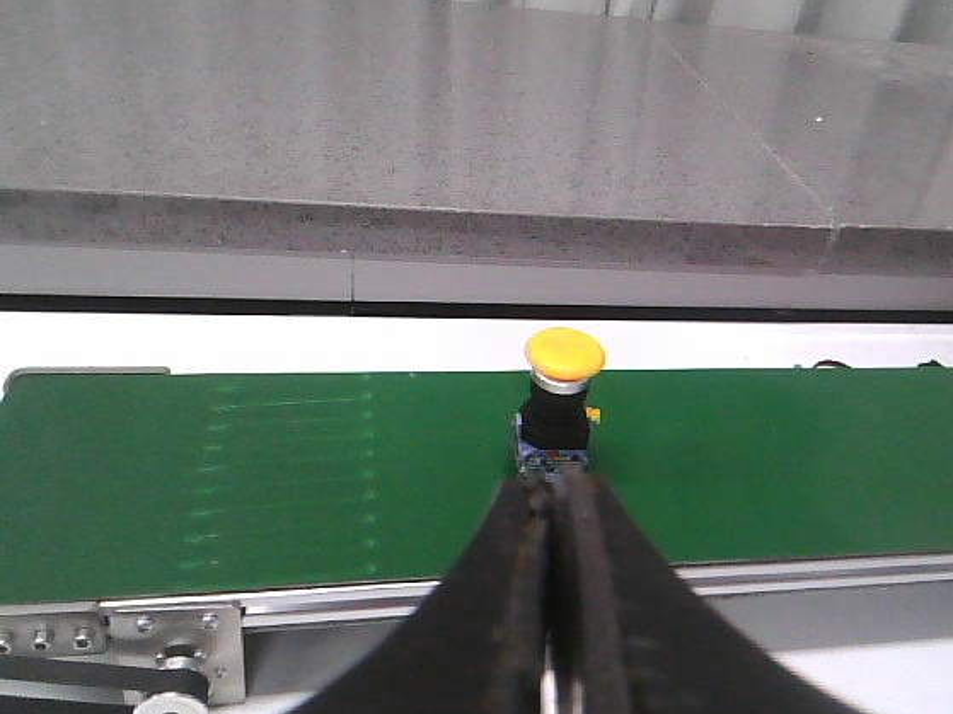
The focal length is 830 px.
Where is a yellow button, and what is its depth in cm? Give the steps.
Pixel: (563, 353)
Edges: (525, 354), (604, 354)
Size in the image = 604 - 525 = 79 px
Real size ≈ 3.7 cm
Depth = focal length · real size / size in the image = 830 · 3.7 / 79 = 38.9 cm
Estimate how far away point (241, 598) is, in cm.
34.3
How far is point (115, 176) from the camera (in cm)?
57.5
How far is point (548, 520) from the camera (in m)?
0.11
